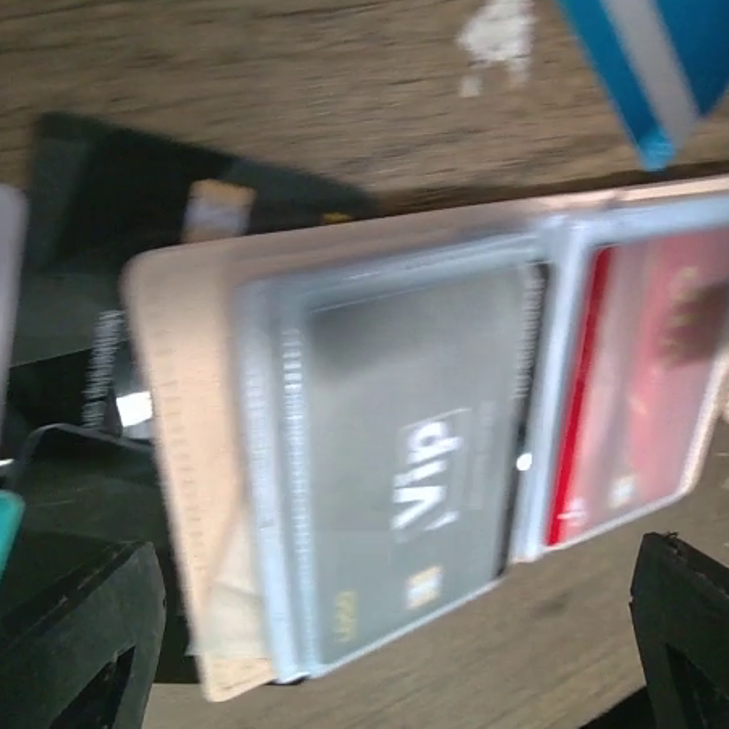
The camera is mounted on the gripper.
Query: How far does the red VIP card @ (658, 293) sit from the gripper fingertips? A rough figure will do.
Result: 96 mm.
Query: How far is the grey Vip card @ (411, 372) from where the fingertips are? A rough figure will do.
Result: 37 mm.
